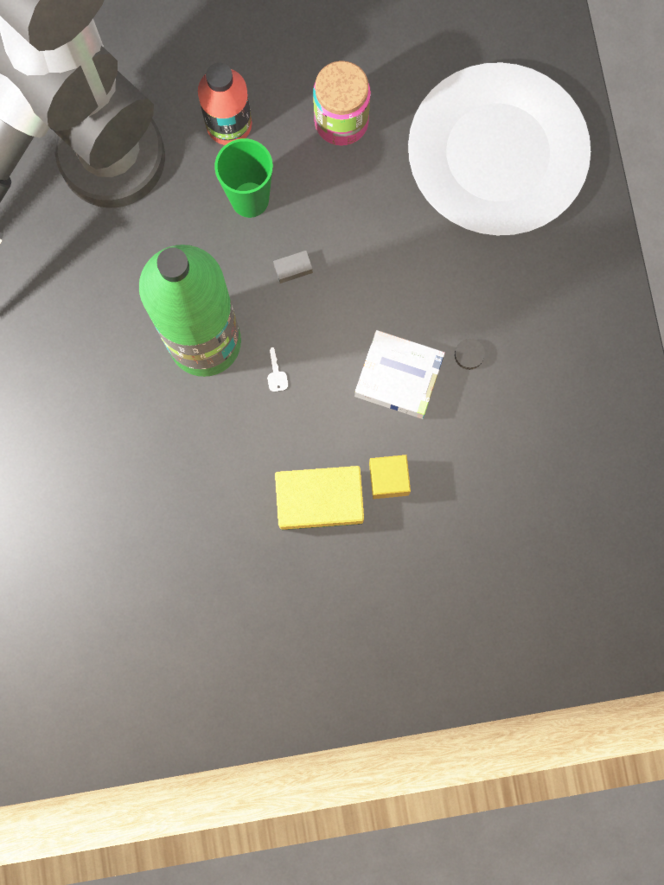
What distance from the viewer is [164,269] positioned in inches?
49.07

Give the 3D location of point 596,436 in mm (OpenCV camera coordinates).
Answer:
(315, -7, 1533)

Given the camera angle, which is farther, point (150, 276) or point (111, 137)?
point (111, 137)

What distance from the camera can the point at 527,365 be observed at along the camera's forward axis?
1548 mm

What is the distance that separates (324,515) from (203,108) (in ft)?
1.636

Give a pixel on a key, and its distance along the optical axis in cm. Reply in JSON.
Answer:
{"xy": [277, 376], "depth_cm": 154.3}

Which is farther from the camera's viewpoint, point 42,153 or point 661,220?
point 661,220

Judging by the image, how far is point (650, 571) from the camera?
150.6cm

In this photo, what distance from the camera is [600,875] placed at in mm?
2295

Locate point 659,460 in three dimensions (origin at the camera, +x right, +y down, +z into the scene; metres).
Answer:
(0.388, 0.021, 1.528)

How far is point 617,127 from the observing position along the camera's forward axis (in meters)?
2.529

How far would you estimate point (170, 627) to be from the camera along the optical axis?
1497 mm

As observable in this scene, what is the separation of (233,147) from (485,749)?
752 mm

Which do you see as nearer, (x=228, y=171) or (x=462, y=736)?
(x=462, y=736)

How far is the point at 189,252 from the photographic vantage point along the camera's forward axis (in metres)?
1.299

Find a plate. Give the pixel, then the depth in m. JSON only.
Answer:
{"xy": [499, 149], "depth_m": 1.589}

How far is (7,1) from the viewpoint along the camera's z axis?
112.0 centimetres

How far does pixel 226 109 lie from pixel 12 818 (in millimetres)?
815

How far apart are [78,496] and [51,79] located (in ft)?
1.608
